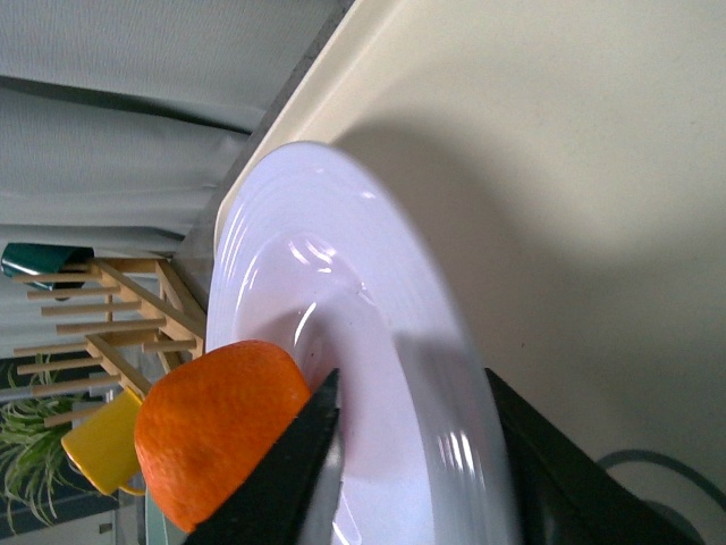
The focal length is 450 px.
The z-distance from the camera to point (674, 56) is 8.1 cm.
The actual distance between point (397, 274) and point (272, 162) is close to 8.3 cm.
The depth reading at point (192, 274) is 46.3 cm.
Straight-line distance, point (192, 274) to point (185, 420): 33.6 cm.
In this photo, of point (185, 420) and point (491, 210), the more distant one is point (185, 420).
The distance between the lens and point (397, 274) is 10.7 cm.
